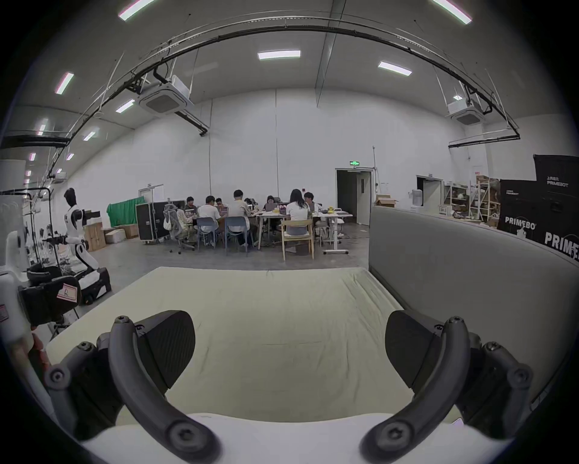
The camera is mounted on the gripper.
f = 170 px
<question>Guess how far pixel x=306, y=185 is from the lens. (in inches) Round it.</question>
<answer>231 in</answer>
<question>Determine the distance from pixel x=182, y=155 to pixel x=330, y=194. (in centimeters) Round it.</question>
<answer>601 cm</answer>
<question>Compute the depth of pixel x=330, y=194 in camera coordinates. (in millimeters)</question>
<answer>5929 mm</answer>
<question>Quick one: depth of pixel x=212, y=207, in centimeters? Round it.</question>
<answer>346 cm</answer>
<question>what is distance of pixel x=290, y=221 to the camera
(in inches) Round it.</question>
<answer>112 in</answer>
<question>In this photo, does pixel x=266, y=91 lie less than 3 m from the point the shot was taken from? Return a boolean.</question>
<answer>false</answer>
